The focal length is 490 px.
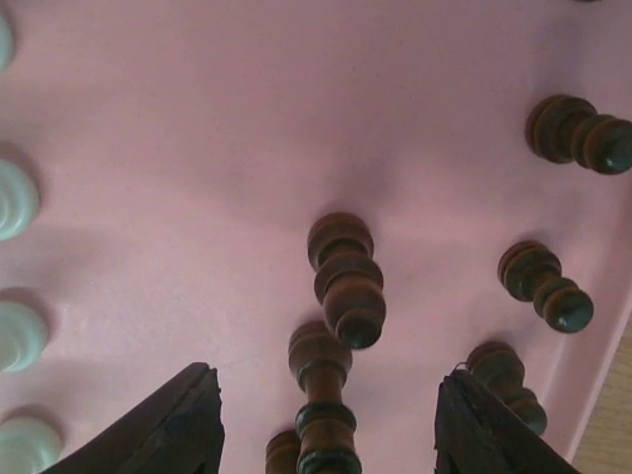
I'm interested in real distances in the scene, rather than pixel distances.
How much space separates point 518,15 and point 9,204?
0.410 feet

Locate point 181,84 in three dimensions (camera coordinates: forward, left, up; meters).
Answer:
(0.113, 0.031, 0.035)

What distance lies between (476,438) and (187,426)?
0.143ft

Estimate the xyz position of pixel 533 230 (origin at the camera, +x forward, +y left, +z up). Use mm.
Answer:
(130, -58, 2)

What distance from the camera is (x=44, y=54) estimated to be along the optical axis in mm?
108

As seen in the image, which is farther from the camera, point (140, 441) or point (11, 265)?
point (11, 265)

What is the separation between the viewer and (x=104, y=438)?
64 mm

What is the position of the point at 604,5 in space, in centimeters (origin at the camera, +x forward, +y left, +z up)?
(11.0, -6.7, 5.4)

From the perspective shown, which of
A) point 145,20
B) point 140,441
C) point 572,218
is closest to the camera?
point 140,441

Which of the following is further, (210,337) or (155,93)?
(210,337)

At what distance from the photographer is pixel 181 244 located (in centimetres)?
12.7

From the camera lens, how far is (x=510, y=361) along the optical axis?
0.450ft

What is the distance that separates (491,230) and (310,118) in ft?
0.185

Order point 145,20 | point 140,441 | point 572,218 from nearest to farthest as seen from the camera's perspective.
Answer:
point 140,441 < point 145,20 < point 572,218

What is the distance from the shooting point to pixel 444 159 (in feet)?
0.400

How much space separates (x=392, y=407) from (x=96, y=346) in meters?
0.088

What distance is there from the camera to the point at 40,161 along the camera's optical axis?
0.117 meters

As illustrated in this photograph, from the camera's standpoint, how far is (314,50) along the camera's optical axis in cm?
11.1

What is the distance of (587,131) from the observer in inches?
3.94

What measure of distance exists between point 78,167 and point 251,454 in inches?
3.89

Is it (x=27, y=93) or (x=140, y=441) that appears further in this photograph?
(x=27, y=93)

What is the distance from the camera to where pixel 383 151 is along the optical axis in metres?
0.121
